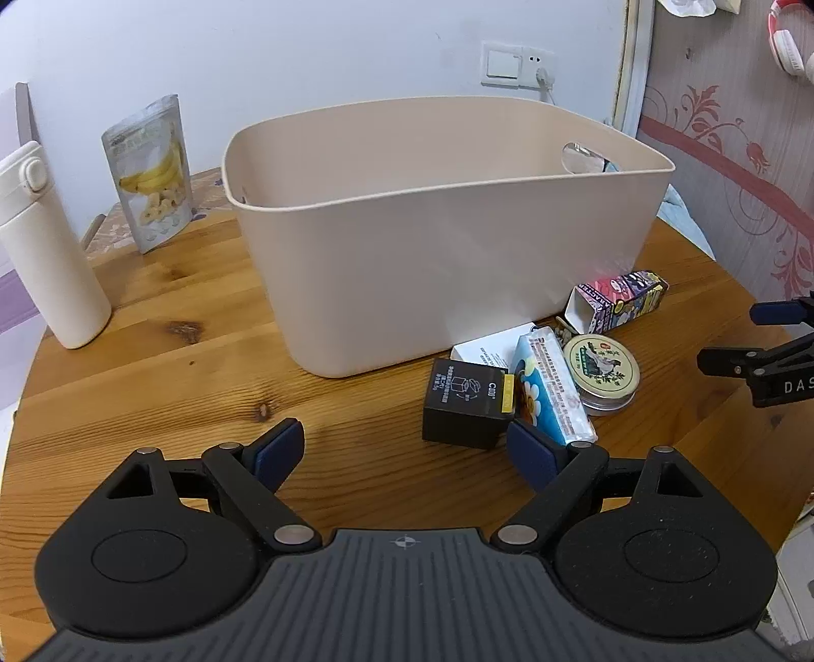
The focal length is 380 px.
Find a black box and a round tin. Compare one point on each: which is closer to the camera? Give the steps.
Black box: at (470, 398), depth: about 17.9 cm
Round tin: at (603, 368), depth: about 20.3 cm
Depths: 17.9 < 20.3
Answer: black box
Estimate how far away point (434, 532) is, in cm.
6.2
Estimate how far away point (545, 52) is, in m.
0.568
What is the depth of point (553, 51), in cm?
57.0
